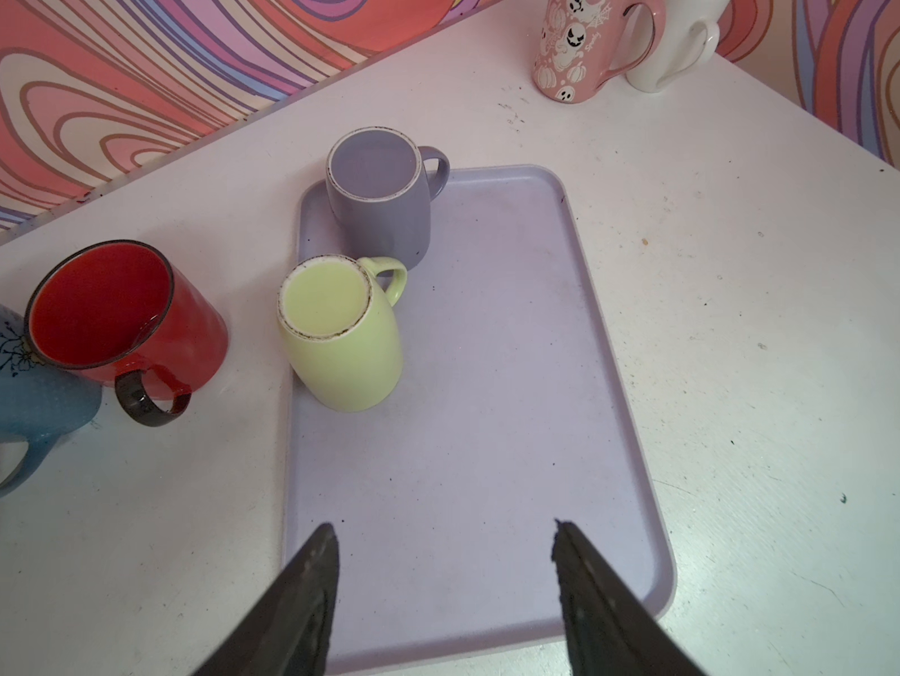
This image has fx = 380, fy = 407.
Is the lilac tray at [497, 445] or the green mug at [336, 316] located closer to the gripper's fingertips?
The green mug
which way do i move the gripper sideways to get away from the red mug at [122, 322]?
Right
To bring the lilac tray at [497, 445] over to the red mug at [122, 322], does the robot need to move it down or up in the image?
Up
